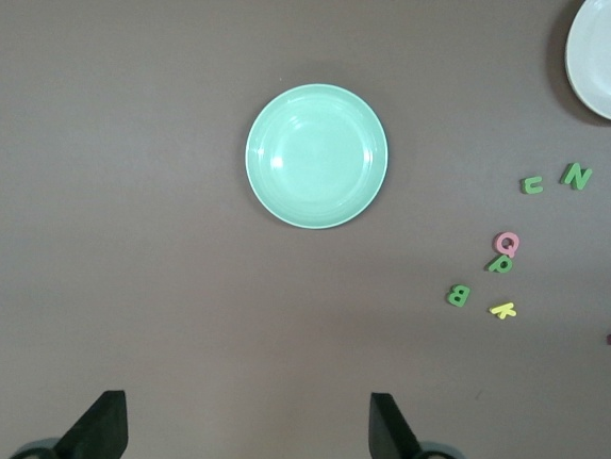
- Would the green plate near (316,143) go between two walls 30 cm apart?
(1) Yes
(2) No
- (1)
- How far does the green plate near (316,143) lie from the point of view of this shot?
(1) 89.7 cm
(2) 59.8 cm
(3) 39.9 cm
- (2)
